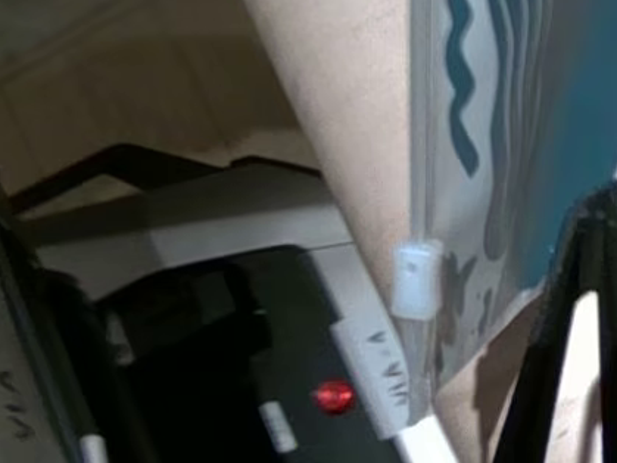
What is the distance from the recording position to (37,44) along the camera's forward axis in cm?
127.3

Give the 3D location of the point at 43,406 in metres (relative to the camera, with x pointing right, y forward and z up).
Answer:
(-0.108, 0.444, -0.074)

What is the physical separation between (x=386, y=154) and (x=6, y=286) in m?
0.26

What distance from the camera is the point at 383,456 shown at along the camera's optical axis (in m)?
0.75

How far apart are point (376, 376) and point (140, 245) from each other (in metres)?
0.24

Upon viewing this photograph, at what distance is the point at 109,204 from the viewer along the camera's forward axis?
2.924 feet

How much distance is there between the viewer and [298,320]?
806 mm

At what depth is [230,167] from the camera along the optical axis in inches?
34.37

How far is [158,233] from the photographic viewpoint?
33.96 inches

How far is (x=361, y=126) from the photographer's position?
0.27 m

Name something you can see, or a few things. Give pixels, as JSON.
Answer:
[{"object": "zip slider", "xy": [411, 277]}]

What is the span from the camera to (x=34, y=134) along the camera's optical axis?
124.5 cm

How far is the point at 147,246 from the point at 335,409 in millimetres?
217

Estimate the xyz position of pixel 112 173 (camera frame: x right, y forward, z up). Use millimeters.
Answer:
(-166, 921, 53)

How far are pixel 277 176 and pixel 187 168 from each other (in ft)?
0.30
